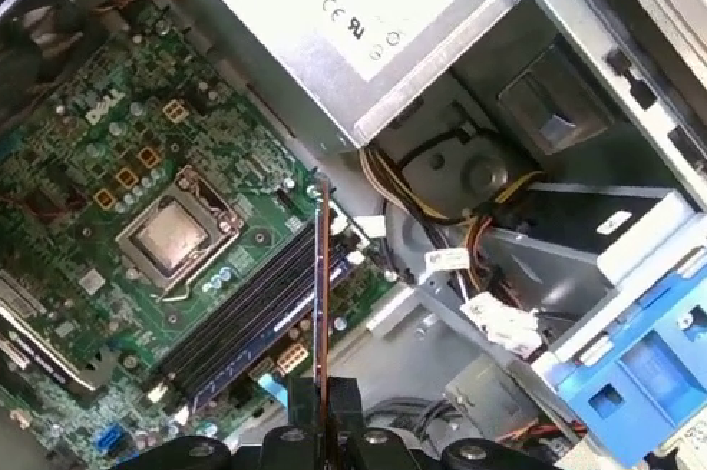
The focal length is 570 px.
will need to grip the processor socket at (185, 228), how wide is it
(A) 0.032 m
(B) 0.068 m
B

